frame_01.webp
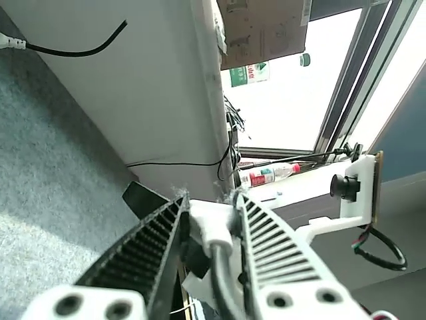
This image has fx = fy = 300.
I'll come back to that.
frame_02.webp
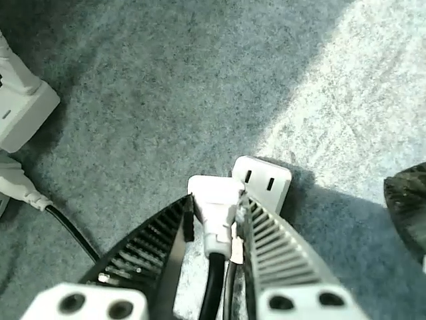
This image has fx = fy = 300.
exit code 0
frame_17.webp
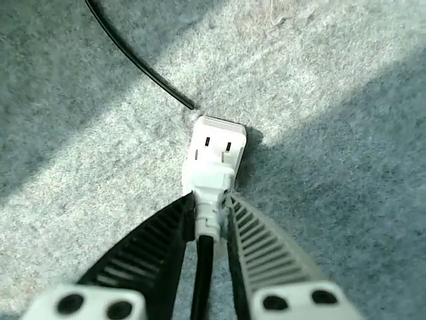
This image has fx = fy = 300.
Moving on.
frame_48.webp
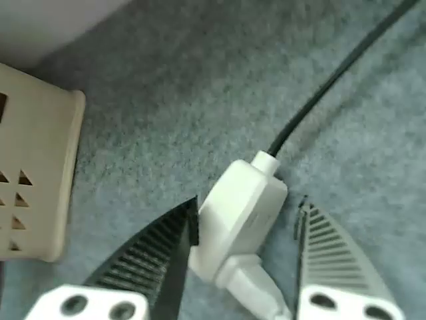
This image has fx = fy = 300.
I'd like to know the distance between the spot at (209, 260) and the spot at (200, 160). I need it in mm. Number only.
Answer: 62
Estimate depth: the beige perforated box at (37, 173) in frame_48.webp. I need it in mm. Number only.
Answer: 223
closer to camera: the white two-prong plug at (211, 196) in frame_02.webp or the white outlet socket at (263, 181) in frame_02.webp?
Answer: white two-prong plug
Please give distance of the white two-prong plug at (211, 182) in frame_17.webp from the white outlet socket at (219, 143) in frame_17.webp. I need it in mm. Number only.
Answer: 43
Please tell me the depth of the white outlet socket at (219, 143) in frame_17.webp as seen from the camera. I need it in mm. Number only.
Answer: 165
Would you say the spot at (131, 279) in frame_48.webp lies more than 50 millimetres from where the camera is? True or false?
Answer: true
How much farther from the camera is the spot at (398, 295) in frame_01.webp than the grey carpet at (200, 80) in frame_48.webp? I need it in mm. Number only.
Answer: 1279
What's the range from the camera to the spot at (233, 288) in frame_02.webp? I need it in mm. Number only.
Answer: 173
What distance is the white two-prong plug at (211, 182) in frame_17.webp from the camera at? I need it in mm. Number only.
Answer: 127
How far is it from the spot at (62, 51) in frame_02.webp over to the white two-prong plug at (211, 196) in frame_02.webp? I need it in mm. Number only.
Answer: 170
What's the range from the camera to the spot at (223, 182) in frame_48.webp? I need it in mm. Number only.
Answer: 126
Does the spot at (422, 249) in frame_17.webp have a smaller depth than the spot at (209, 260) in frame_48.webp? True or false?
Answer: false
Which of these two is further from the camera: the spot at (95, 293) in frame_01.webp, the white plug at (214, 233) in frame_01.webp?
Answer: white plug at (214, 233) in frame_01.webp
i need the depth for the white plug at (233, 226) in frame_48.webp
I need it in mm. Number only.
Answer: 117
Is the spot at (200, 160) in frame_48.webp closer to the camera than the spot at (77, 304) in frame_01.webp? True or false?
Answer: false
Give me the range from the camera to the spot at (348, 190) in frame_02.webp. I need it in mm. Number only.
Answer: 161
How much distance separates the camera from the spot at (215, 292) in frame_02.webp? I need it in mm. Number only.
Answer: 106
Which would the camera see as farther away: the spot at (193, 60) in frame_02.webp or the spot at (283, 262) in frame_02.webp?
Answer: spot at (193, 60) in frame_02.webp
